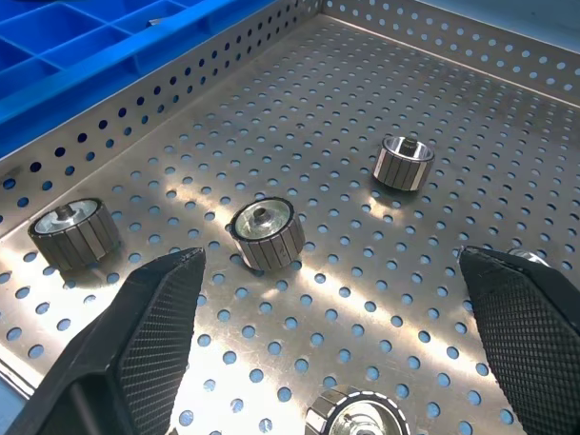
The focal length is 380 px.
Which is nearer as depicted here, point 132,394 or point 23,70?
point 132,394

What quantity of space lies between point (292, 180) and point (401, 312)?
0.117 m

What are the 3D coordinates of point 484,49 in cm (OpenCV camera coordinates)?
(19.9, -17.3, 38.3)

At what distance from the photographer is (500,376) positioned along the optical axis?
0.084m

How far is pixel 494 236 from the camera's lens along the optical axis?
26.3 cm

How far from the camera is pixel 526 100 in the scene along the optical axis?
1.234 ft

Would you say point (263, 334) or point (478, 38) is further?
point (478, 38)

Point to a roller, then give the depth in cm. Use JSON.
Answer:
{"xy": [267, 232], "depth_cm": 21.4}

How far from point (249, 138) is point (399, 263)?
5.79 inches

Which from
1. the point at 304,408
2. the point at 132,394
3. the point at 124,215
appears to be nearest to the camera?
the point at 132,394

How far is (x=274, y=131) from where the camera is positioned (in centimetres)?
30.2

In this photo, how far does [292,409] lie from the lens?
18.0 centimetres

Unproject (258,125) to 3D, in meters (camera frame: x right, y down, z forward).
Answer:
(-0.026, -0.075, 0.305)

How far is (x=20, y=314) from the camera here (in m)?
0.196

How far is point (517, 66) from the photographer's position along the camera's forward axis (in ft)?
1.240

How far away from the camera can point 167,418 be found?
0.246 ft

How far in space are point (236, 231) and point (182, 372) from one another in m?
0.127

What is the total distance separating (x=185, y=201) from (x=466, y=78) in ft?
1.040
